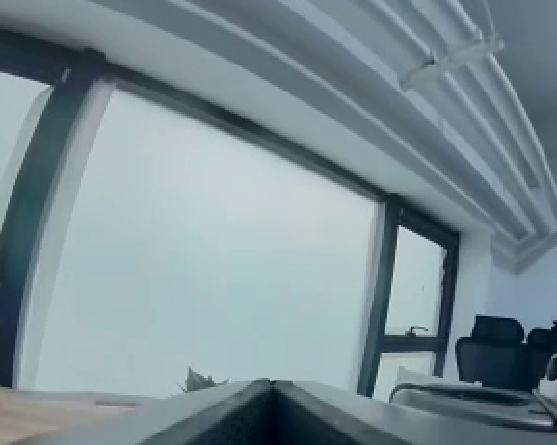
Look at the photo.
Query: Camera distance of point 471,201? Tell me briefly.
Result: 178 cm.
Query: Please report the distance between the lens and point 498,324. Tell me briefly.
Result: 146 cm or so.
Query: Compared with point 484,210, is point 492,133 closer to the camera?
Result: yes
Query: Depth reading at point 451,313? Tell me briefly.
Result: It's about 199 cm away.
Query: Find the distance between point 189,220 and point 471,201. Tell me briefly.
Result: About 178 cm, straight-line.
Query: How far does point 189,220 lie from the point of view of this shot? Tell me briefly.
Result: 111 cm from the camera.
